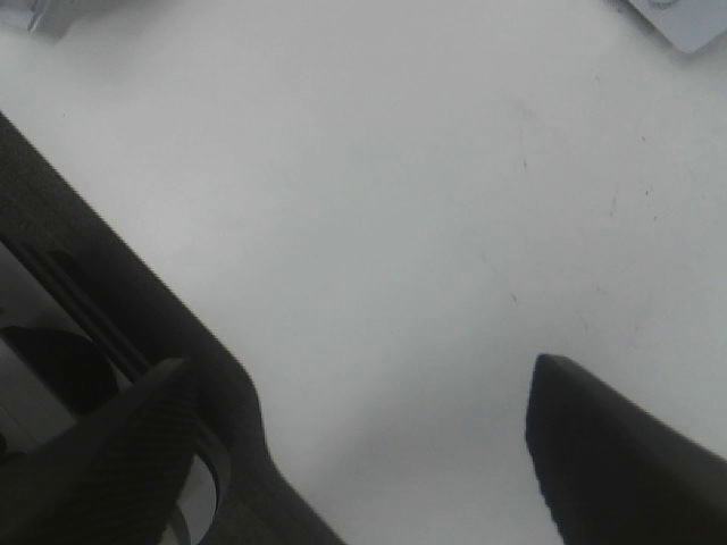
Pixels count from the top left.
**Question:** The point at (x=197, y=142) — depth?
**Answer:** The depth is 12.9 in.

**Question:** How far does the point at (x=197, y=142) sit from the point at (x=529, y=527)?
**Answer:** Straight line: 11.1 in.

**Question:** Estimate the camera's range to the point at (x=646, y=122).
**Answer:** Looks like 13.9 in.

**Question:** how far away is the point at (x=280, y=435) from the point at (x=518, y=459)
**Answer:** Somewhere around 5.2 in.

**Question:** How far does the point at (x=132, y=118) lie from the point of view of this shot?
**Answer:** 12.9 in or so.

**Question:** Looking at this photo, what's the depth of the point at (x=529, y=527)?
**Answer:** Its depth is about 12.2 in.

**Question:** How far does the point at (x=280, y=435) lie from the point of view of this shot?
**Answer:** The point at (x=280, y=435) sits about 12.2 in away.

